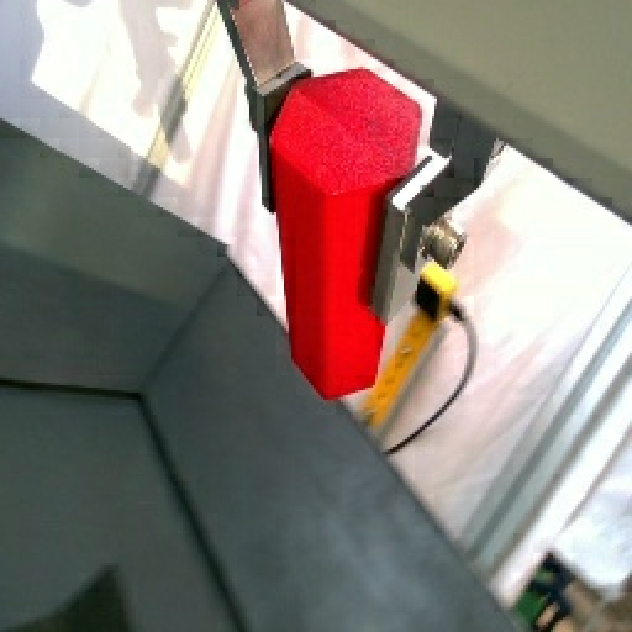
[request] What distance separates the surface at <159, 137> from the camera?
A) 1823 mm
B) 983 mm
C) 531 mm
D) 3378 mm
[reply] B
[request] which one closer to camera, the surface at <35, 504> or the surface at <169, 428>?
A) the surface at <35, 504>
B) the surface at <169, 428>
[reply] A
[request] Tell me the distance from the viewpoint to the surface at <129, 23>.
A) 888 mm
B) 423 mm
[reply] A
[request] what is distance of the surface at <467, 346> to the camera
A) 266 mm
B) 526 mm
[reply] B
